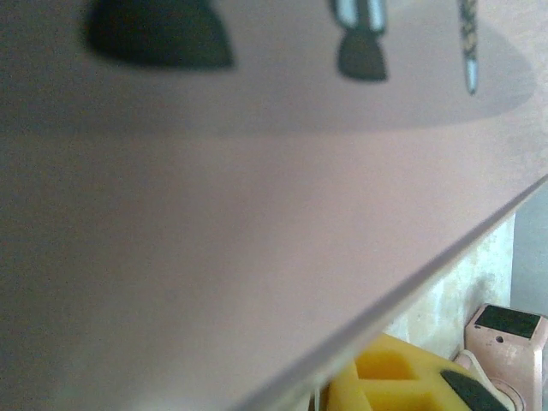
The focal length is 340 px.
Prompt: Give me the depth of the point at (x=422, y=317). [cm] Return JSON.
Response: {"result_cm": 24.0}

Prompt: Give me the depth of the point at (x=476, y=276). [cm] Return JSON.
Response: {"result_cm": 32.6}

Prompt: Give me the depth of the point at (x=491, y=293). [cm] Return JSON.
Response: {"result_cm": 36.8}

